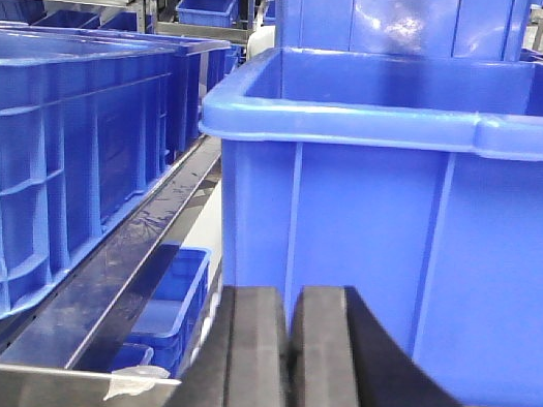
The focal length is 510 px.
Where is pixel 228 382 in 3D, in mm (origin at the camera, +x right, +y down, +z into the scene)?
(-7, 28, 82)

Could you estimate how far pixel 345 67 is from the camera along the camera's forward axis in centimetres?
64.1

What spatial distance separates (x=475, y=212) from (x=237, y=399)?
184 mm

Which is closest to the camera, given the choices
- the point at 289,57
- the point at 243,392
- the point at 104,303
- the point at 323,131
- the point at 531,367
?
the point at 243,392

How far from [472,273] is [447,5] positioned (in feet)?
1.62

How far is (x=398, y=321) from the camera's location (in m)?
0.26

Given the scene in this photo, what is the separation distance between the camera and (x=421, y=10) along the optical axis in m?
0.63

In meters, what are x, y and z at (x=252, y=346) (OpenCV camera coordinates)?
(-0.003, 0.025, 0.089)

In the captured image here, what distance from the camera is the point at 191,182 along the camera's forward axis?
0.59 m

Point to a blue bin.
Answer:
(423, 233)

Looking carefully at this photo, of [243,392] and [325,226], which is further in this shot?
[325,226]

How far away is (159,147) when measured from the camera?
61.3 cm

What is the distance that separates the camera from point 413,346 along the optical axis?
25.9 centimetres

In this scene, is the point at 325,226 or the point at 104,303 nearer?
the point at 325,226

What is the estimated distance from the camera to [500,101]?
2.108ft

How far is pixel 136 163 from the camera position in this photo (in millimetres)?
544

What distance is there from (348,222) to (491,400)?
12.8cm

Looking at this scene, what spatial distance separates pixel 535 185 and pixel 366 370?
179 mm
